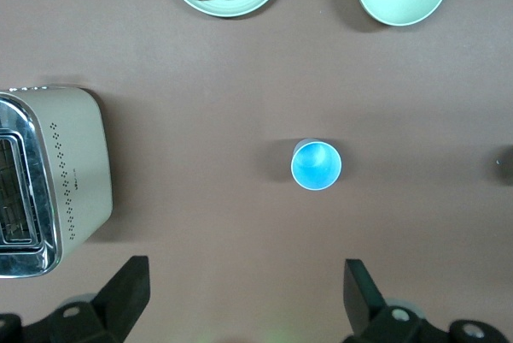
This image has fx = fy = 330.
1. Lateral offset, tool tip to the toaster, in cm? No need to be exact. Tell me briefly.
For the toaster: 27 cm to the left.
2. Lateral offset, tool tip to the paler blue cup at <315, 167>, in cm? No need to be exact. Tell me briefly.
For the paler blue cup at <315, 167>: 9 cm to the right.
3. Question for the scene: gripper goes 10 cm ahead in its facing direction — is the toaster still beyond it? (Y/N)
Y
